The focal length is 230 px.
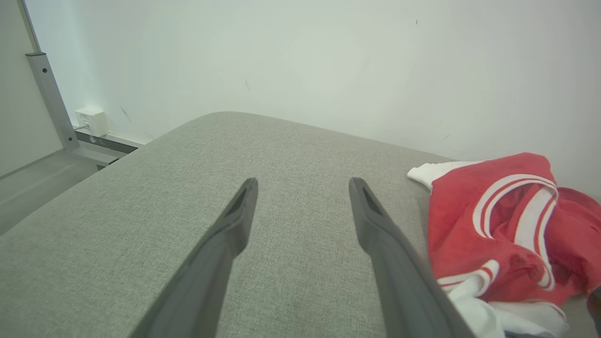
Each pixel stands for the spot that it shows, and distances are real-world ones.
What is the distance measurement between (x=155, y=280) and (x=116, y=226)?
0.269 ft

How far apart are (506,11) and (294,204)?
63.4 cm

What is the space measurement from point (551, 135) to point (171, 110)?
3.622ft

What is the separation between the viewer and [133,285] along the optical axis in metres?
0.181

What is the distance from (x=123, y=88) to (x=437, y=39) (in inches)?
37.16

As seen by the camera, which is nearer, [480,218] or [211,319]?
[211,319]

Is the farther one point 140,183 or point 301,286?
point 140,183

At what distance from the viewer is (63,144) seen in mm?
700

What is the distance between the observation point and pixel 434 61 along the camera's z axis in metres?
0.535

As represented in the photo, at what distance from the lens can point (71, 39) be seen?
687mm

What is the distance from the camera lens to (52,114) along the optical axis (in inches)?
25.13

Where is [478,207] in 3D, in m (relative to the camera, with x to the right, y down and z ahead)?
(0.184, 0.029, 0.230)

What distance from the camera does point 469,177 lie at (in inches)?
10.25

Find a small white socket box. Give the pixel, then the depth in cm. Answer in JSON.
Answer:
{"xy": [91, 120], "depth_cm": 77.6}

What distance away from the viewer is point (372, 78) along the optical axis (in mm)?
581

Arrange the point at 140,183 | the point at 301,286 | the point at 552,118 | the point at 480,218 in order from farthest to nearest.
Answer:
the point at 552,118, the point at 140,183, the point at 480,218, the point at 301,286

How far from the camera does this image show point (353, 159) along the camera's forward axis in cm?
37.2

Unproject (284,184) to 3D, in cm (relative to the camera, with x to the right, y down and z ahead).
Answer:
(-2.2, 0.6, 29.5)
